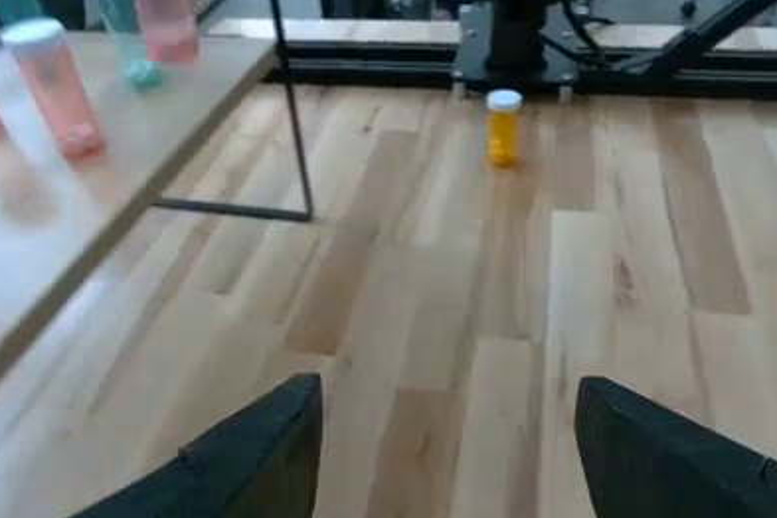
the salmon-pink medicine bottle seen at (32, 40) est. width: 2.3cm
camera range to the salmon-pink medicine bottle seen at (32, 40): 29.5cm
